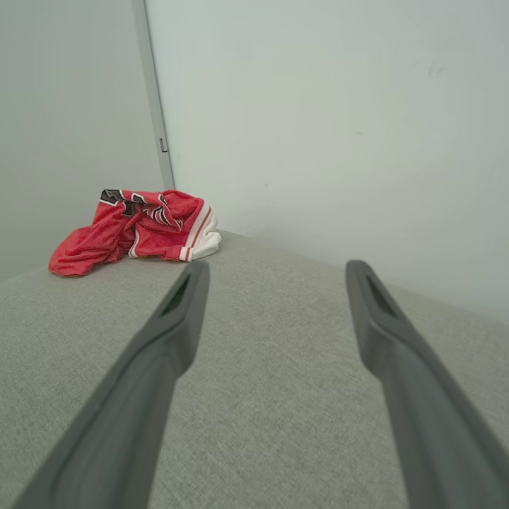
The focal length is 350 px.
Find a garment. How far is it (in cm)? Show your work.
Location: (147, 223)
Edge pixels: (68, 236), (214, 215)
Size in pixels = √((214 − 68)² + (236 − 215)²) = 148 px
Real size ≈ 21.7 cm
Distance from the camera = focal length × real size ÷ size in pixels = 350 × 21.7 ÷ 148 = 51.3 cm
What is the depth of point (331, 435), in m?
0.234
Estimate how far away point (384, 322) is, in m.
0.081
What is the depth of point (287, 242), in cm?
74.6
